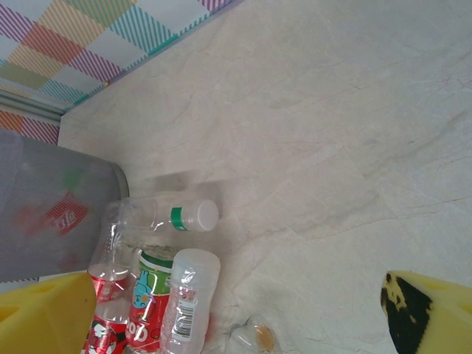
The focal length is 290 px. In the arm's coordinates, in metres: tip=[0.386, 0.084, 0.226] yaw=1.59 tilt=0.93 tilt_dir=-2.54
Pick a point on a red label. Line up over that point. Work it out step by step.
Red label: pixel (107, 337)
Spot straight below the gripper: (379, 267)
Gap right in the picture: about -0.336 m
Gap up in the picture: about -0.090 m
Picture right, in the arm's axes = (cos(yaw), sin(yaw)) = (cos(1.59), sin(1.59)) = (-0.019, 1.000)
Picture up, in the arm's axes = (-sin(yaw), cos(yaw)) = (-1.000, -0.019)
Move = gap right * picture right + gap up * picture up = -0.336 * (-0.019, 1.000) + (-0.090) * (-1.000, -0.019) = (0.096, -0.334) m
New position = tip + move = (0.386, 0.084) + (0.096, -0.334) = (0.482, -0.250) m
Length of the move = sqrt(0.096^2 + (-0.334)^2) = 0.348 m
Already lined up (within 0.02 m)? 0.348 >= 0.02, so no
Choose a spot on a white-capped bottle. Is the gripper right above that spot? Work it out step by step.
White-capped bottle: pixel (195, 268)
Spot straight below the gripper: (379, 267)
Gap right in the picture: about -0.184 m
Gap up in the picture: about 0.000 m
Picture right, in the arm's axes = (cos(yaw), sin(yaw)) = (cos(1.59), sin(1.59)) = (-0.019, 1.000)
Picture up, in the arm's axes = (-sin(yaw), cos(yaw)) = (-1.000, -0.019)
Move = gap right * picture right + gap up * picture up = -0.184 * (-0.019, 1.000) + 0.000 * (-1.000, -0.019) = (0.003, -0.184) m
New position = tip + move = (0.386, 0.084) + (0.003, -0.184) = (0.389, -0.100) m
Length of the move = sqrt(0.003^2 + (-0.184)^2) = 0.184 m
Lined up (within 0.02 m)? 0.184 >= 0.02, so no
